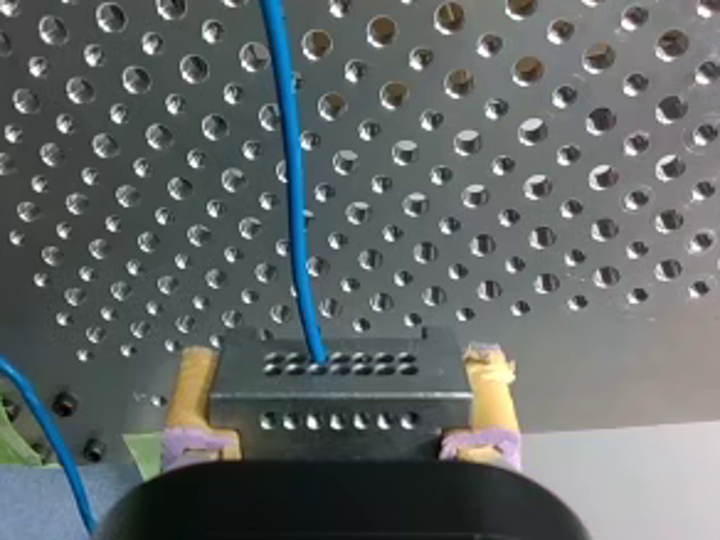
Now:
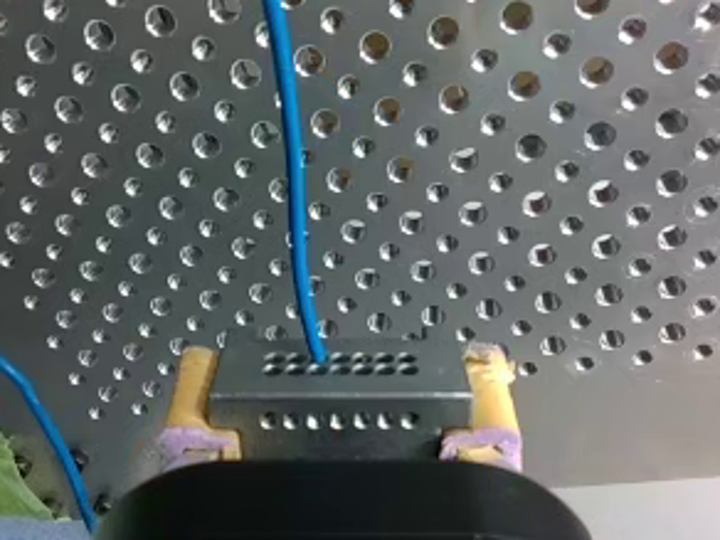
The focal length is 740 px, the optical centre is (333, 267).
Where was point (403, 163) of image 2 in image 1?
[407, 146]
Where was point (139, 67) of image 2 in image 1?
[149, 50]
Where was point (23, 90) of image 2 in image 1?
[35, 70]
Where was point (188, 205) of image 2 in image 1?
[197, 186]
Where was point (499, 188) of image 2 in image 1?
[501, 171]
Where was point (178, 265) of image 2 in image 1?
[186, 244]
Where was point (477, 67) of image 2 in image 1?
[482, 52]
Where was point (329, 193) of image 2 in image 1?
[335, 175]
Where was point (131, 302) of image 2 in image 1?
[140, 280]
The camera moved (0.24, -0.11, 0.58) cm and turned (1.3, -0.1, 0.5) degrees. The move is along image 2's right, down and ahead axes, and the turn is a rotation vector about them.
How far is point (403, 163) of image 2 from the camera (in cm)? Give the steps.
Same point in image 1: (407, 146)
Lens distortion: small
Without the rotation = (407, 146) rotated by (-1.3, 0.1, -0.5) degrees = (407, 163)
Parallax in x = 407 - 403 = 4 px, too small to triangulate
Depth by eye ~ 24.0 cm
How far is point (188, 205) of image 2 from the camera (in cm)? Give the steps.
Same point in image 1: (197, 186)
Lens distortion: small
Without the rotation = (197, 186) rotated by (-1.3, 0.1, -0.5) degrees = (198, 204)
Parallax in x = 198 - 188 = 10 px
Pixels from centre = 198 - 333 = -135 px
Depth = (focal length * move right - pixels from centre * move ahead) / parallax = (740 * 0.24 - (-135) * 0.58) / 10 = (177.6 - (-78.3)) / 10 = 255.9 / 10 = 25.6 cm
